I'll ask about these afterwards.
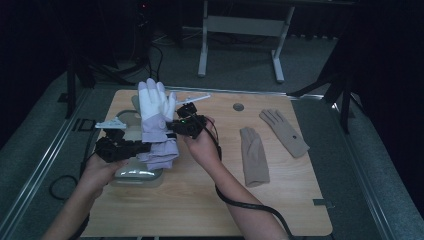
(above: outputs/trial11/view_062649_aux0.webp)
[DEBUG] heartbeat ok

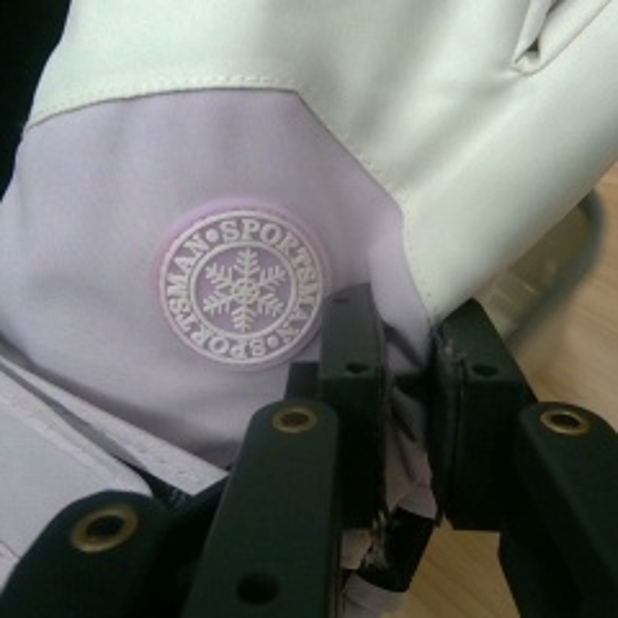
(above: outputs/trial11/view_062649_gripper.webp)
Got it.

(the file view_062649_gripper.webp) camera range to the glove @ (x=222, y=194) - 8 cm
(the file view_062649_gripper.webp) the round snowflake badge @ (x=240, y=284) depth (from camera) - 9 cm
